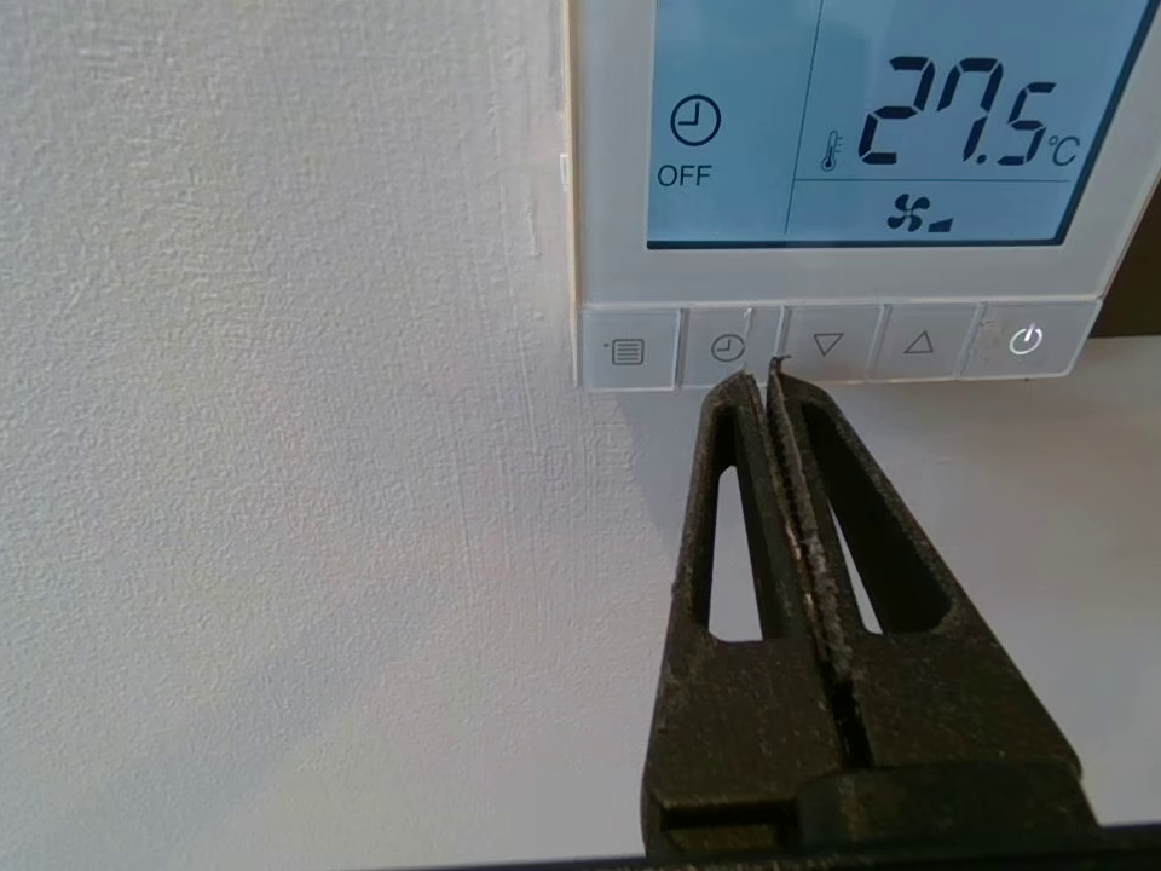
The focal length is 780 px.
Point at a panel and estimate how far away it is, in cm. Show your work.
Location: (845, 280)
Endpoints: (575, 195), (1150, 195)
Span in the image = 1150 − 575 = 575 px
Physical span ≈ 8.8 cm
Depth = focal length × physical span / span in the image = 780 × 8.8 / 575 = 11.9 cm
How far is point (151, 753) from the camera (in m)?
0.199
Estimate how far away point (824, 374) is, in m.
0.127
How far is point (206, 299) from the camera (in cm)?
12.9
